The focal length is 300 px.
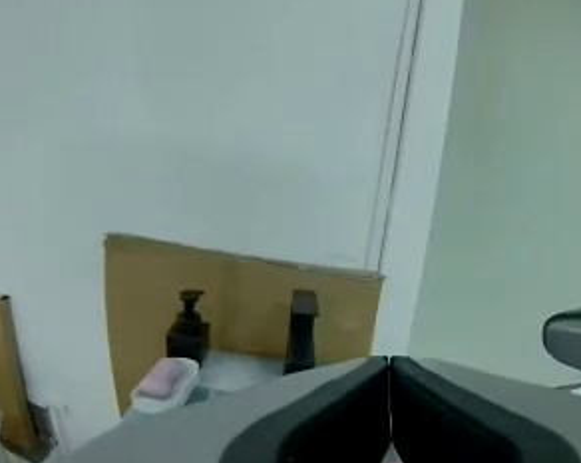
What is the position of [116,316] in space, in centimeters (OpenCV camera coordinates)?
(-40.2, 19.2, 67.6)

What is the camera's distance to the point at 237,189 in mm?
629

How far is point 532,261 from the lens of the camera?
0.692m

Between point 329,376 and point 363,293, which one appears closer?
point 329,376

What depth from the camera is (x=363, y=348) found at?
2.063 feet

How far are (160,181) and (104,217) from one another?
0.160m

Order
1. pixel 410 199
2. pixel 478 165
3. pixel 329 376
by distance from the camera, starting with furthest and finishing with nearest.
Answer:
1. pixel 478 165
2. pixel 410 199
3. pixel 329 376

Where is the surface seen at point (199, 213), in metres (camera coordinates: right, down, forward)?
(-0.189, -0.036, 0.643)

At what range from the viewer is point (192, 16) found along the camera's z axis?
1.917 ft

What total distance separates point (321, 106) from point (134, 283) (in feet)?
1.793

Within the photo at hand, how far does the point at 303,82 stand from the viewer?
58.7 centimetres

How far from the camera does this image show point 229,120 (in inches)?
24.04

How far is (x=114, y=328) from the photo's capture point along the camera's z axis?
681mm

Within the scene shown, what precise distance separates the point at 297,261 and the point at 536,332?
80.4 cm

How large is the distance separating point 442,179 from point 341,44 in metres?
0.407

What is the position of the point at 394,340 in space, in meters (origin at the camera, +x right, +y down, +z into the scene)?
(0.226, 0.254, 0.633)

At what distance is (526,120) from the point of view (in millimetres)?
633

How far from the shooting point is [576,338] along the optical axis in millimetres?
101

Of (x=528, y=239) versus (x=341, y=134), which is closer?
(x=341, y=134)

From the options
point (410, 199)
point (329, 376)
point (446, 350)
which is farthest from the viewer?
point (446, 350)

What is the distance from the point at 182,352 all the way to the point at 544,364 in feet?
3.561

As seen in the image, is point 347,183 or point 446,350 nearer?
point 347,183

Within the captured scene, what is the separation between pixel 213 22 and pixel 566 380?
1.563 meters
